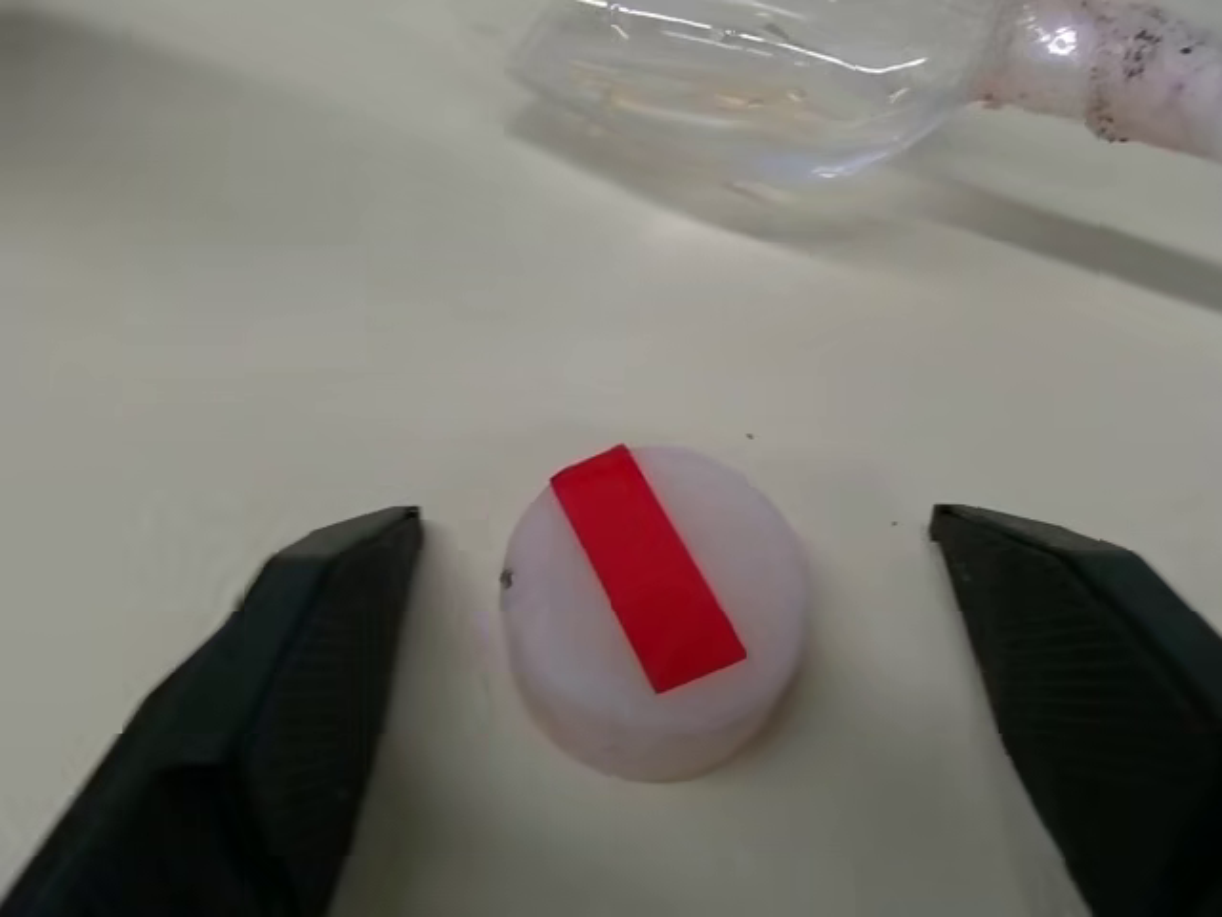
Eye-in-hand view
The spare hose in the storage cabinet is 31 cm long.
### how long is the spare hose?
31 cm

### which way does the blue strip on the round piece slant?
The strip is red, not blue; it slants from upper left to lower right.

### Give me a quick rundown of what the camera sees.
A pale round piece with a strip of red tape across its top sits on an off-white surface, between two dark gripper fingers. Behind it lies a clear, rounded, see-through object with a pinkish, dark-speckled stem running off the right edge. A few tiny dark specks are scattered on the surface.

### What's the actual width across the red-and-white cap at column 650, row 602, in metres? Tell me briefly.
Around 0.035 m, I'd say.

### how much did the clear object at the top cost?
Can't tell its price from a photo.

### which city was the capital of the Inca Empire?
Cusco

